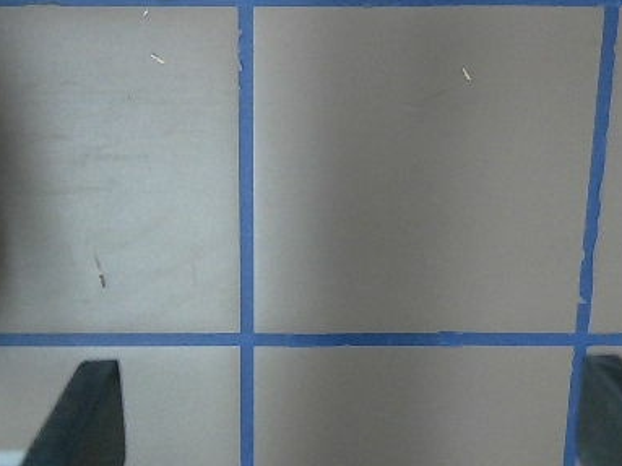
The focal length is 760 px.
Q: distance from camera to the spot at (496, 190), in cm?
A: Around 51.9 cm.
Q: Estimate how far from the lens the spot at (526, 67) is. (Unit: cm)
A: The camera is 49.7 cm from the spot at (526, 67).
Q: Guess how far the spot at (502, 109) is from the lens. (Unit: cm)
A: Looks like 50.4 cm.
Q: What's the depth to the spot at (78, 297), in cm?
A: 53.3 cm from the camera.
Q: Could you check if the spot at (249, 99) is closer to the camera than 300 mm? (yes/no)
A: no
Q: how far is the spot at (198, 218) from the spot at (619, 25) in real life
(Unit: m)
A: It's about 0.305 m.
